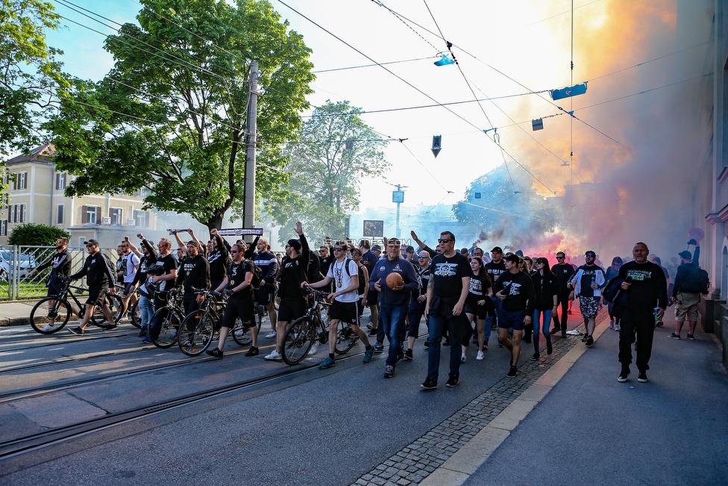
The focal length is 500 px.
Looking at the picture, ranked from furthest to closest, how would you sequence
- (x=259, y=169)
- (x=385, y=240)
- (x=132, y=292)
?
(x=259, y=169) → (x=132, y=292) → (x=385, y=240)

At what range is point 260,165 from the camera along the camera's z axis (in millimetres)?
21484

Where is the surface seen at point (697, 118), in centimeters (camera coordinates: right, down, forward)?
(1290, -482, 1938)

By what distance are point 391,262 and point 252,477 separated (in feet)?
13.1

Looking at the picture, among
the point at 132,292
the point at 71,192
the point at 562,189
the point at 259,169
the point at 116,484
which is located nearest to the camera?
the point at 116,484

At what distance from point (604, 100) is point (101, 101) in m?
20.0

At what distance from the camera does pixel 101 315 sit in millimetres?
10414

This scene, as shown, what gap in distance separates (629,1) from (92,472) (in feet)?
75.6

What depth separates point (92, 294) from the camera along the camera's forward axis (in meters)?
9.34

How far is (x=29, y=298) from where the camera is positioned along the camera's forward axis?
13.1 metres

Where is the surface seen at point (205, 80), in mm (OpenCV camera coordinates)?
(-5974, -6129, 18859)

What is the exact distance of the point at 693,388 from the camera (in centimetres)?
626

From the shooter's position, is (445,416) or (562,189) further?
(562,189)

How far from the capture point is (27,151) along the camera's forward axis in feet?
52.5

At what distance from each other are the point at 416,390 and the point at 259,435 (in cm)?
222

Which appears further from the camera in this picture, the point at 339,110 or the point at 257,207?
the point at 339,110

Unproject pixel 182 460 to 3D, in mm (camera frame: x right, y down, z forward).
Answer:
(-1365, 1637, 3762)

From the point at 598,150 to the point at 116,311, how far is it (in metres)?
21.7

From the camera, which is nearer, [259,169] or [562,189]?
[259,169]

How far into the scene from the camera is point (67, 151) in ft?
50.7

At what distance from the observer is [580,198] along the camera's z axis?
28797 mm

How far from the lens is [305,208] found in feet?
139

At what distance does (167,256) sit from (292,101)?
41.8 ft
